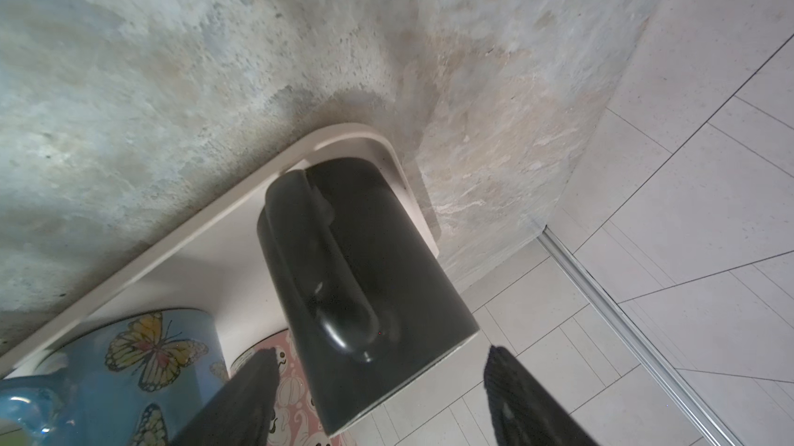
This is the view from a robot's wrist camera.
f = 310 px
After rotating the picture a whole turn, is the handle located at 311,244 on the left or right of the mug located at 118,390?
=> Right
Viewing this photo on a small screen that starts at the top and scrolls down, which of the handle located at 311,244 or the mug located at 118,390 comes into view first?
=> The handle
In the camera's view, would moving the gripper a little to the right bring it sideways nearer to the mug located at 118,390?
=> No
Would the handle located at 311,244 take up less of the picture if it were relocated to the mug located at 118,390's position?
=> Yes
